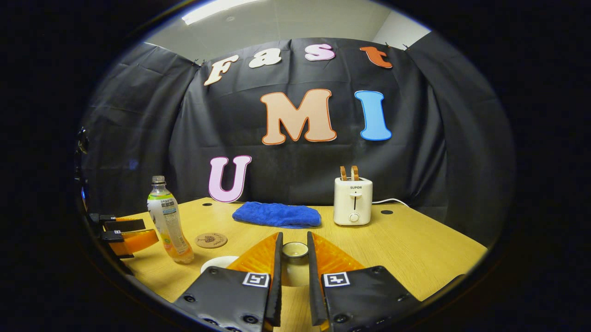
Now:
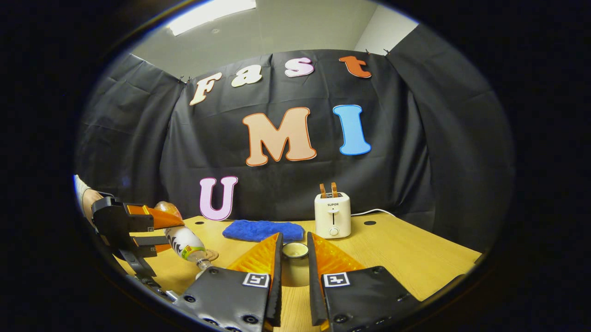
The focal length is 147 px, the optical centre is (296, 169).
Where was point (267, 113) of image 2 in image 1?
[287, 93]
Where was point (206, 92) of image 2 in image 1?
[221, 73]
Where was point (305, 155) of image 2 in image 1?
[325, 136]
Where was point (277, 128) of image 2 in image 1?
[296, 107]
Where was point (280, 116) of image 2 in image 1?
[299, 97]
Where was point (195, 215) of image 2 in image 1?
[203, 196]
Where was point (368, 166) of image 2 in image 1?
[388, 153]
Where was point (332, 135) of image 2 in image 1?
[353, 119]
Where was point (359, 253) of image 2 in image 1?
[380, 240]
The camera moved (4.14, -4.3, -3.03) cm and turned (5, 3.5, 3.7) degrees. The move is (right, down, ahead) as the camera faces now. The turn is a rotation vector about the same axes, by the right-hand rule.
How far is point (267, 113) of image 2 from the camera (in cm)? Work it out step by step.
In image 1: (287, 93)
Lens distortion: too large to triangulate
Estimated depth ≈ 77.6 cm
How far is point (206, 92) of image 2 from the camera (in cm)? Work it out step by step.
In image 1: (221, 73)
Lens distortion: too large to triangulate
Estimated depth ≈ 86.5 cm
